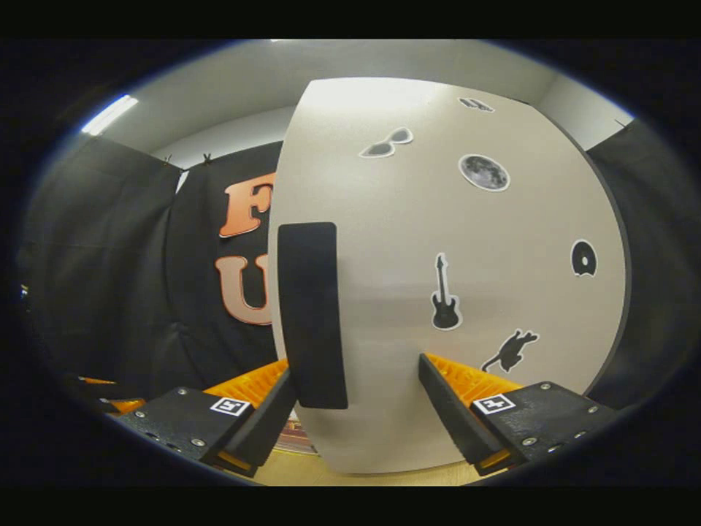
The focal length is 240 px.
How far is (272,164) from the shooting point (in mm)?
954

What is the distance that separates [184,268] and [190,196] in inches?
16.68

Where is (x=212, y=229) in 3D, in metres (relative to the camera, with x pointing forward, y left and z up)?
(0.926, 0.637, 0.181)

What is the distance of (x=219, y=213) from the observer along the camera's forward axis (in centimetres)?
93.3

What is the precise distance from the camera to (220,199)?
37.24 inches

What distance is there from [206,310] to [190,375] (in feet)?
1.170

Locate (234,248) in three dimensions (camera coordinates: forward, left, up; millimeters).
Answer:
(904, 500, 75)

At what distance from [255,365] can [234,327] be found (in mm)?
220

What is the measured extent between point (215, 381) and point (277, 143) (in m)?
1.293

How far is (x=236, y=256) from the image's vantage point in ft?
2.951

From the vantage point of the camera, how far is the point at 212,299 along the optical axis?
2.921ft

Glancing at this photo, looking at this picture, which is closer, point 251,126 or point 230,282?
point 230,282

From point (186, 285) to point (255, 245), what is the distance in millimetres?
417

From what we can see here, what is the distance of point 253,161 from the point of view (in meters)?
0.971

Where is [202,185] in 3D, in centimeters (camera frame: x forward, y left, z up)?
(97.1, 77.9, 46.5)

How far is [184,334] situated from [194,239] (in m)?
0.489

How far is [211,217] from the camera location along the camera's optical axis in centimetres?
93.5

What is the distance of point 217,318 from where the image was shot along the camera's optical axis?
886 mm

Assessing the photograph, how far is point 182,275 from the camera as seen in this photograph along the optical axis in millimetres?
810

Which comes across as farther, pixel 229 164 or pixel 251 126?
pixel 251 126
